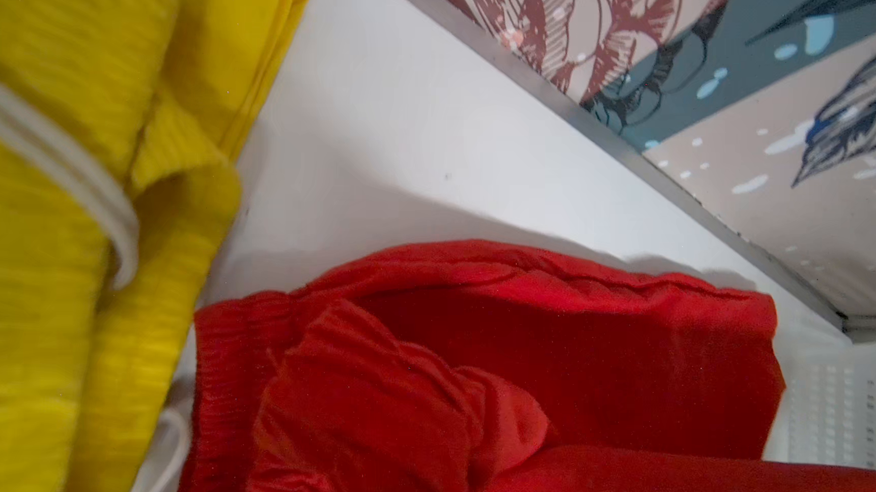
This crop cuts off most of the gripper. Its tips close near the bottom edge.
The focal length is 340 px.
- In the wrist view, how should the gripper be shifted to sit in line with the white drawstring at <60, 156>? Report lengths in cm. Leave out the unit. Use signs: + is right and down.
= -10.0, -7.5
